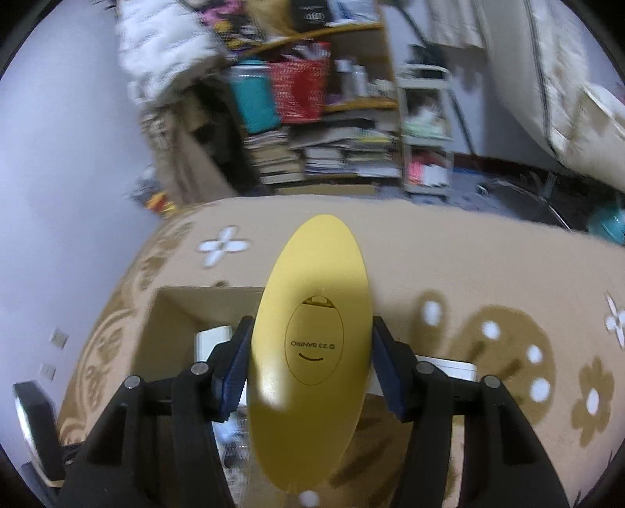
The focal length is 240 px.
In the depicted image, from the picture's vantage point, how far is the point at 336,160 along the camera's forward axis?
3.274 feet

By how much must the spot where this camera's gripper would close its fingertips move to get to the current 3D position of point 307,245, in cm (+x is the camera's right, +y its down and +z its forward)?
(-0.3, -4.4, 0.0)

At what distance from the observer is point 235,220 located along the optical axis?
452mm

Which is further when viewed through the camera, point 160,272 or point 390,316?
point 160,272

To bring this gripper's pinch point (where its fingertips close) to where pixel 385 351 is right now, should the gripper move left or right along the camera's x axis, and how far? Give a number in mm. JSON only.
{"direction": "right", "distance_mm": 29}

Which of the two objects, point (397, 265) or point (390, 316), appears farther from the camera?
point (397, 265)

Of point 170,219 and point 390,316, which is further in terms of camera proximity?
point 170,219

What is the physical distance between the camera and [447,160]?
869 millimetres

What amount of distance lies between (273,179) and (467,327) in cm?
107.4

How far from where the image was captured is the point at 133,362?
173 mm

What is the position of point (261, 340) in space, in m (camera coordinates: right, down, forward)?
(-0.021, 0.035, 0.099)

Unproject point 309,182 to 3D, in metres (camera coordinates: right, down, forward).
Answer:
(-0.009, -0.369, 1.103)

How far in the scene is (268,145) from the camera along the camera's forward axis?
965 millimetres

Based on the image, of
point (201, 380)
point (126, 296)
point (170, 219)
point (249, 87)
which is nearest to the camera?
point (201, 380)

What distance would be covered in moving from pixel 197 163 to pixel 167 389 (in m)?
1.165

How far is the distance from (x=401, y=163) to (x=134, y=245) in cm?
139.1

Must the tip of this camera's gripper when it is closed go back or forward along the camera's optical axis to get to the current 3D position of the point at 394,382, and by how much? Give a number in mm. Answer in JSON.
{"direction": "back", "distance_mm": 56}

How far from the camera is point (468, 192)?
928 mm

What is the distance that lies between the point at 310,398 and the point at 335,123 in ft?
3.463

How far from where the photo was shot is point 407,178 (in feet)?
3.080

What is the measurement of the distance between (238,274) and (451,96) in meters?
1.160

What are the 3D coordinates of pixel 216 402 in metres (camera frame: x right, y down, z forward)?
(-0.030, 0.045, 0.063)

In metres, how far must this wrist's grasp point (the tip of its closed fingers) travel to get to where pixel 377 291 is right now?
0.177

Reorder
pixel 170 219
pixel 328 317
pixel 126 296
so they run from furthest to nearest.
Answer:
pixel 170 219 → pixel 126 296 → pixel 328 317

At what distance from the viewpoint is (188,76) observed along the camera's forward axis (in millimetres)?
544

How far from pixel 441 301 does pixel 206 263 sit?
0.365 metres

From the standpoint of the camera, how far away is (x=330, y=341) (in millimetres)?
101
